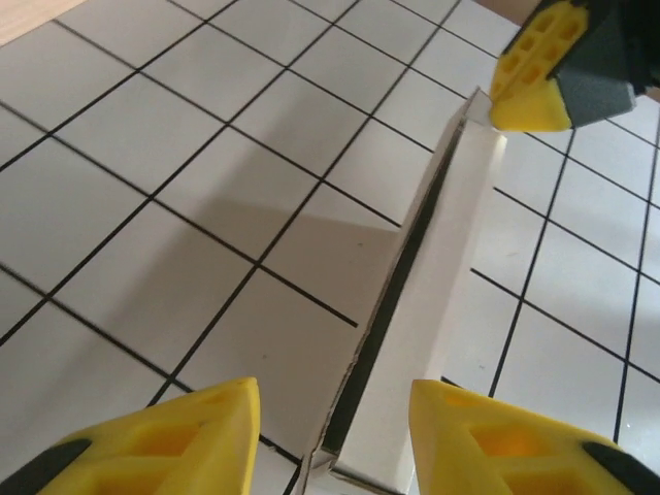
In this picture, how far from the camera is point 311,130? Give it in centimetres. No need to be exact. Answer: roughly 38 cm
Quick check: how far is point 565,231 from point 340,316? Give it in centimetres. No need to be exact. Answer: roughly 25 cm
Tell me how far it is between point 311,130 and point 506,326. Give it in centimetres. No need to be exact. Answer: roughly 24 cm
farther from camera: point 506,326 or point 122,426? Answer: point 506,326
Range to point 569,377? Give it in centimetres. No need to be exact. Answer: roughly 32 cm
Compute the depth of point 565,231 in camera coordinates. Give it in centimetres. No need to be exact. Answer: roughly 39 cm
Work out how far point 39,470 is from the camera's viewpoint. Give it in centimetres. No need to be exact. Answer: roughly 6 cm
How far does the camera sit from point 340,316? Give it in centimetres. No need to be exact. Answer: roughly 31 cm
